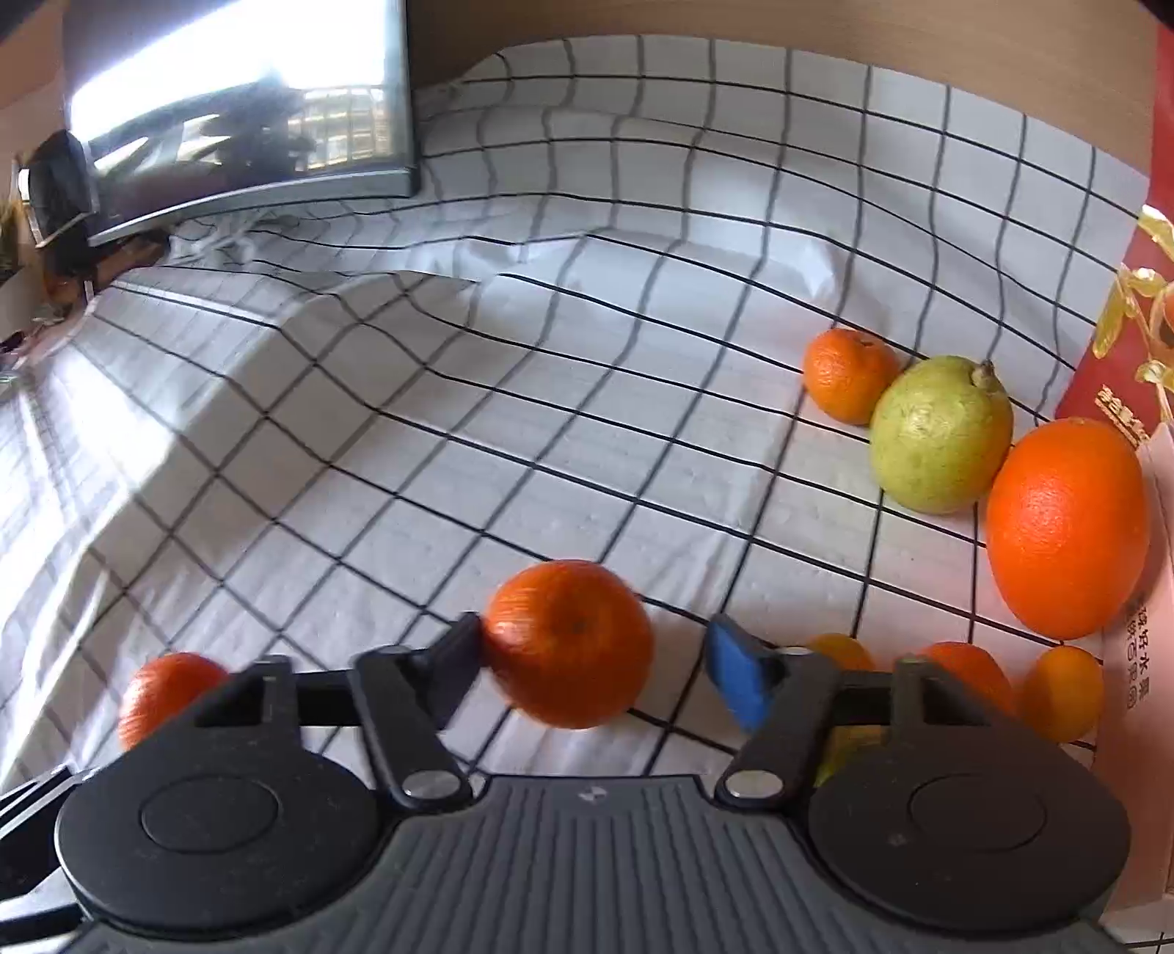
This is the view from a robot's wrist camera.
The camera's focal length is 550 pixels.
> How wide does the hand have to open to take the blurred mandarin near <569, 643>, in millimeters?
45 mm.
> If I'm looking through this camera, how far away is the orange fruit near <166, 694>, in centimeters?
10.3 cm.
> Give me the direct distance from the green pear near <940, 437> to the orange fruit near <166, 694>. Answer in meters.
0.251 m.
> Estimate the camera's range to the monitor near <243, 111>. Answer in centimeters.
24.8 cm.
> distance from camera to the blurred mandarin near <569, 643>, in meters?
0.136 m.
